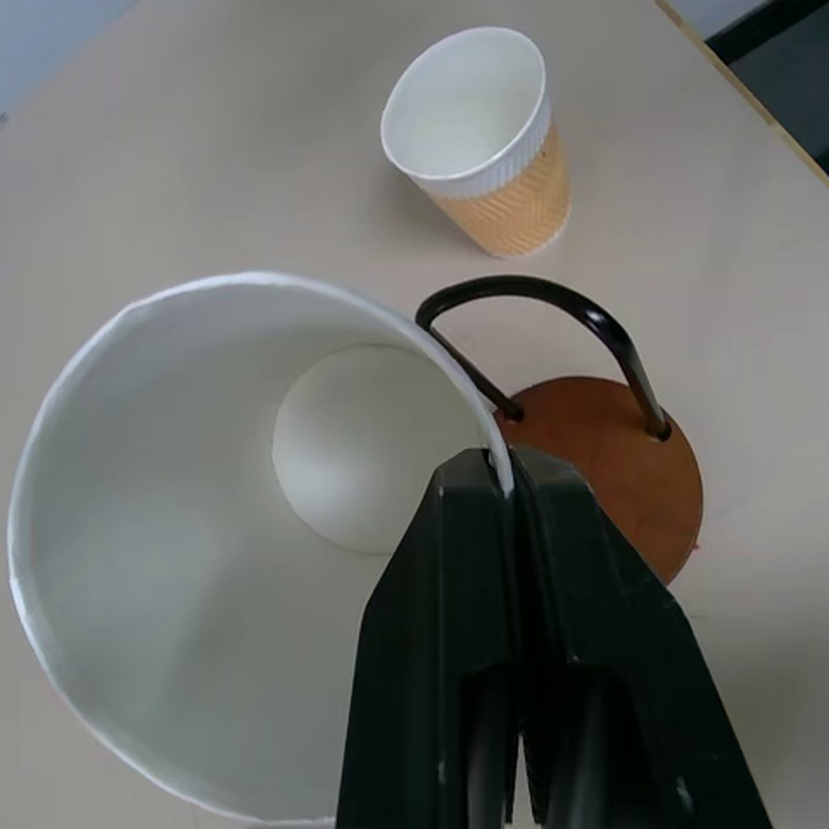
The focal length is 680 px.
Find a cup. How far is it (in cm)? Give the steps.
Location: (468, 130)
Opposite edges: (449, 37), (496, 255)
Span in pixels = √((496 − 449)² + (255 − 37)²) = 223 px
Real span ≈ 9.8 cm
Depth = focal length × real span / span in pixels = 680 × 9.8 / 223 = 29.9 cm
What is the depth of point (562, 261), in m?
0.33
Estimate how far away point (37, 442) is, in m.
0.08
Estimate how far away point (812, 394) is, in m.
0.27
